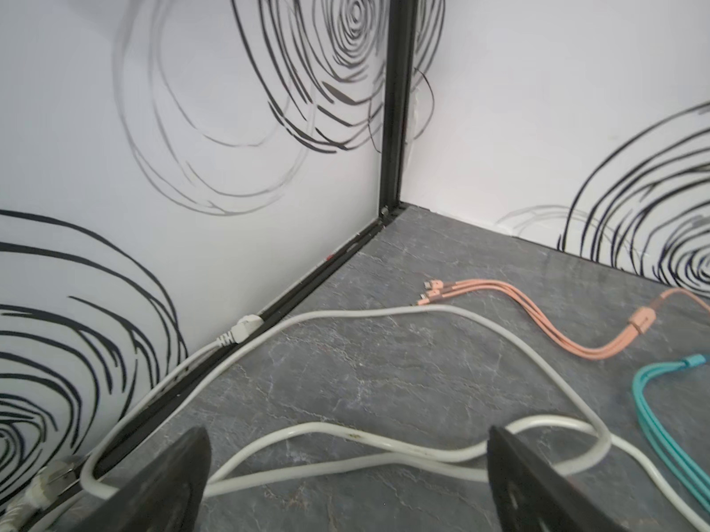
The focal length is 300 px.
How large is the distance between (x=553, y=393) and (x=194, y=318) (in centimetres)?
34.3

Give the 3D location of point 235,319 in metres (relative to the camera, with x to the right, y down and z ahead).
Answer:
(-0.143, 0.060, 0.351)

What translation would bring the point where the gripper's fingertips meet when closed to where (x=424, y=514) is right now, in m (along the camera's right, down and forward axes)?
(0.047, 0.098, 0.098)

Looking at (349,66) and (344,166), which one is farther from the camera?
(344,166)

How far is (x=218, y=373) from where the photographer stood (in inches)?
10.32

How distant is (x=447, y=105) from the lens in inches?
18.46

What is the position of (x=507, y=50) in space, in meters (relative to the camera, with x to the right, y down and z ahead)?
(0.200, -0.265, 0.398)

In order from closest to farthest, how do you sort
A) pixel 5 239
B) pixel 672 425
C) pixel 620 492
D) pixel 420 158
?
pixel 5 239, pixel 620 492, pixel 672 425, pixel 420 158

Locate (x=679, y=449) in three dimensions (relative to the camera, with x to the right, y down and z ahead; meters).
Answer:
(0.225, 0.119, 0.209)

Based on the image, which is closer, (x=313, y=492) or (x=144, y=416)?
(x=313, y=492)

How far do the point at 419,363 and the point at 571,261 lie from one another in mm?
270

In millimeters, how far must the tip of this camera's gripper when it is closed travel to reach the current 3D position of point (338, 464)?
143

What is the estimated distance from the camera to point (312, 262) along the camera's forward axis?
442mm

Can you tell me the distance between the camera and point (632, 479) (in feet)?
0.69

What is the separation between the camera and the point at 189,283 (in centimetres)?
28.9

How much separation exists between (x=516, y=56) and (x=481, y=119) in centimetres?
7.7

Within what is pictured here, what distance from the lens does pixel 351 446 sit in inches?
8.73

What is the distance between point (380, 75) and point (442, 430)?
1.421 feet

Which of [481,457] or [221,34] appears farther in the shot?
[221,34]

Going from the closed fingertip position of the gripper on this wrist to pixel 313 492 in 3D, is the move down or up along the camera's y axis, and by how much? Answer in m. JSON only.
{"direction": "down", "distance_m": 0.091}

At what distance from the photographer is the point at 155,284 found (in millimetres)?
262

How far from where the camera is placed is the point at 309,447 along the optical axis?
8.70 inches

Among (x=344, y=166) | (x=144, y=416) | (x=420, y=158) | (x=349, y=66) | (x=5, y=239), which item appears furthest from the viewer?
(x=420, y=158)

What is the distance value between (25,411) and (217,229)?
7.47 inches

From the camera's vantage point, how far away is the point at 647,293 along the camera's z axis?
0.35m

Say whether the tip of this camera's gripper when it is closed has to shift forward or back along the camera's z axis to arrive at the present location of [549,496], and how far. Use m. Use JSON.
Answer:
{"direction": "back", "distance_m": 0.028}

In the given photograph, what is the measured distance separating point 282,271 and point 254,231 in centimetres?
7.5
